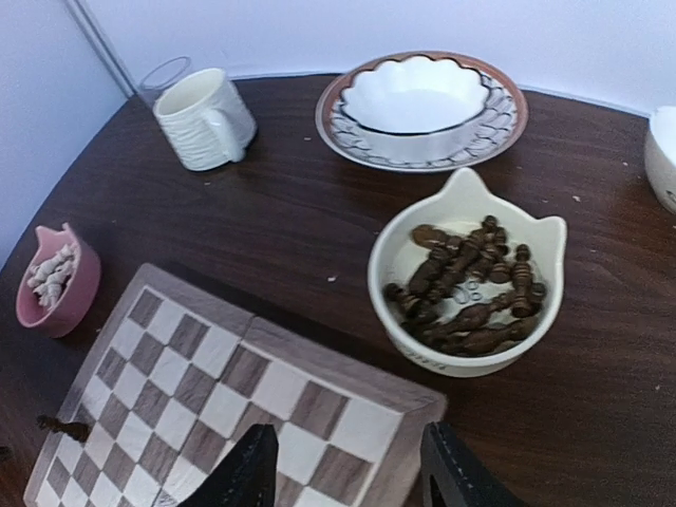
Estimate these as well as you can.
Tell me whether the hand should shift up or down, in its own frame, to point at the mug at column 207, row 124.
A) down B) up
B
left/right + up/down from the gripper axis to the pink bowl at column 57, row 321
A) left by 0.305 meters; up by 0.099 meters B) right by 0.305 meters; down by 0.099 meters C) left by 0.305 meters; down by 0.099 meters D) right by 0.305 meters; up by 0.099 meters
C
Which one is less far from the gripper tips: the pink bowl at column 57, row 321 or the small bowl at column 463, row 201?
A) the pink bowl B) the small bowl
B
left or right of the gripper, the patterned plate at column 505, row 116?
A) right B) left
A
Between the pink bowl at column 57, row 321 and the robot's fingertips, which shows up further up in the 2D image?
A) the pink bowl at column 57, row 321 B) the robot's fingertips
A
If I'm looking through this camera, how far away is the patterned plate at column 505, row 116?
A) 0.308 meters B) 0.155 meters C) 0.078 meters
A
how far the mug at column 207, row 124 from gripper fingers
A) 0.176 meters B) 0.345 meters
B
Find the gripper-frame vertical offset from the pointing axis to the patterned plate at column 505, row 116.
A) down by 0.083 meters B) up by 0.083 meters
B
